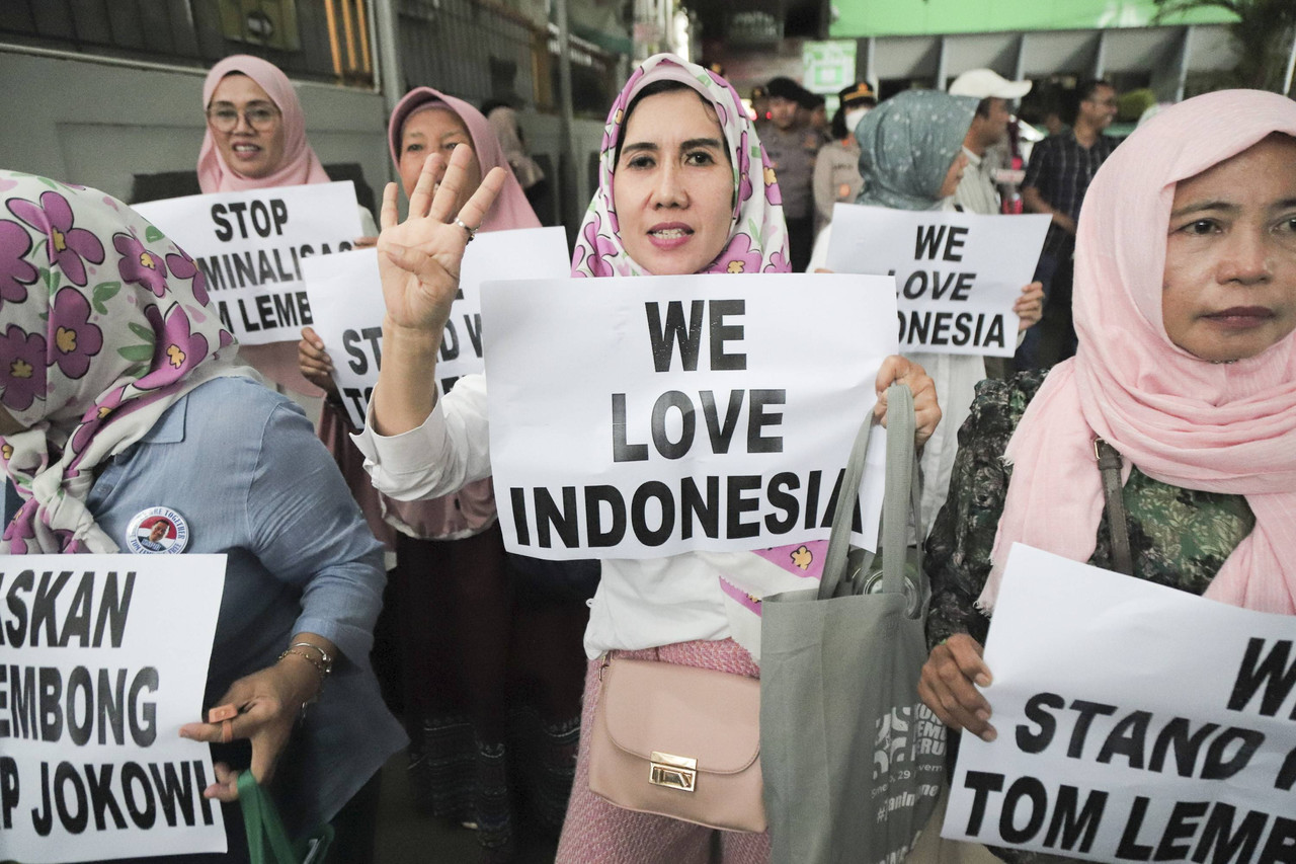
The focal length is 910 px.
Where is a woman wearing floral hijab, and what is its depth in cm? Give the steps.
Pixel: (625, 230)
Edges: (599, 859), (651, 61)
Size in the image = √((651 - 599)² + (859 - 61)²) = 800 px
Actual size ≈ 84.0 cm
Distance = focal length · actual size / size in the image = 910 · 84.0 / 800 = 95.5 cm
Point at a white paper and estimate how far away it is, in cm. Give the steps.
Pixel: (672, 465)
Edges: (494, 434), (894, 351)
Size in the image = √((894 - 494)² + (434 - 351)²) = 409 px
Actual size ≈ 39.2 cm
Distance = focal length · actual size / size in the image = 910 · 39.2 / 409 = 87.2 cm
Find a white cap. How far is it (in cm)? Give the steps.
Pixel: (988, 84)
Edges: (950, 84), (1029, 88)
Size in the image = √((1029 - 950)² + (88 - 84)²) = 79 px
Actual size ≈ 27.8 cm
Distance = focal length · actual size / size in the image = 910 · 27.8 / 79 = 320.2 cm
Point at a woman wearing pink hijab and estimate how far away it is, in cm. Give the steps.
Pixel: (470, 575)
Edges: (412, 92), (500, 855)
Size in the image = √((500 - 412)² + (855 - 92)²) = 768 px
Actual size ≈ 124.2 cm
Distance = focal length · actual size / size in the image = 910 · 124.2 / 768 = 147.2 cm
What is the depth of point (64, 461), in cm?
85.4
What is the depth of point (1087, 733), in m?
0.793
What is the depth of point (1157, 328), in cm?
81.0
